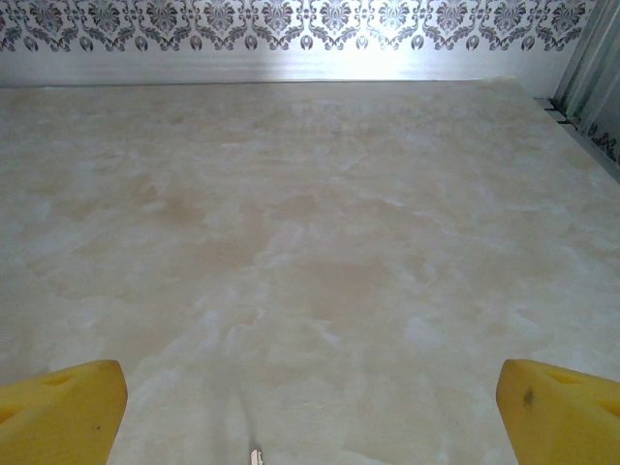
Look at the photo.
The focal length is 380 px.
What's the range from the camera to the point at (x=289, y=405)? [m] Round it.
Around 0.18m

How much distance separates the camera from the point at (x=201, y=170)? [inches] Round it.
Around 12in

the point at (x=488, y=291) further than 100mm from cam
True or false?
True

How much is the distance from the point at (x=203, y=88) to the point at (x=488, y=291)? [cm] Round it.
Around 36cm

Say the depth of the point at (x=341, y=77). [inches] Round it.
Around 17in

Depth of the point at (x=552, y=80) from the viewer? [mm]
Around 434mm

